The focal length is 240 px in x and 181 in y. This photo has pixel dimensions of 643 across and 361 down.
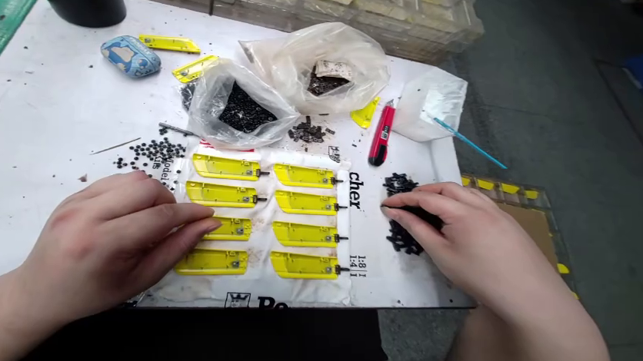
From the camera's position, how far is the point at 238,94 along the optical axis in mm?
266

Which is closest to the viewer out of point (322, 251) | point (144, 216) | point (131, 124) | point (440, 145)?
point (144, 216)

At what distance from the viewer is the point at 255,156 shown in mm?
272

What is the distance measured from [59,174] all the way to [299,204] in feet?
0.83

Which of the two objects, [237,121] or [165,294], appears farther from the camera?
[237,121]

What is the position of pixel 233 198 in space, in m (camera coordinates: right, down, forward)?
(-0.092, 0.028, 0.254)

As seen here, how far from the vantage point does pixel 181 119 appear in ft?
0.77

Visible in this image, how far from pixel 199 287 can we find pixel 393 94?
0.42 meters

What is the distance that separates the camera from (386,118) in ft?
1.24

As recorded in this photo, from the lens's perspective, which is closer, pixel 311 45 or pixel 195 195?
pixel 195 195

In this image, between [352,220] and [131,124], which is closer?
[131,124]

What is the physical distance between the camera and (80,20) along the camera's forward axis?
17.6 centimetres

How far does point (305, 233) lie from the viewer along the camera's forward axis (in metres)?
0.29

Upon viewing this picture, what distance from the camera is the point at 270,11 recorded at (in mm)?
308

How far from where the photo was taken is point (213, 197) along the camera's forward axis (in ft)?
0.80

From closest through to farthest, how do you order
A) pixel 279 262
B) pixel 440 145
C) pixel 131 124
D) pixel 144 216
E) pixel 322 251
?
1. pixel 144 216
2. pixel 131 124
3. pixel 279 262
4. pixel 322 251
5. pixel 440 145

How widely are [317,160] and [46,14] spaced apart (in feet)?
1.34

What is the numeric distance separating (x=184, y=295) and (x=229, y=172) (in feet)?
0.51

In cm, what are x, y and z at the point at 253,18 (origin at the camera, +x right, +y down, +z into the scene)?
(-9.3, -32.5, 31.2)

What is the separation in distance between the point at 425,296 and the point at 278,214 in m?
0.21

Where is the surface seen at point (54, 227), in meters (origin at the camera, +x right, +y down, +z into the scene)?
(-0.154, 0.041, 0.112)

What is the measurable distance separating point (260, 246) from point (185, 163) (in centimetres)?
13.9

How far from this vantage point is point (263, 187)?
27.3cm
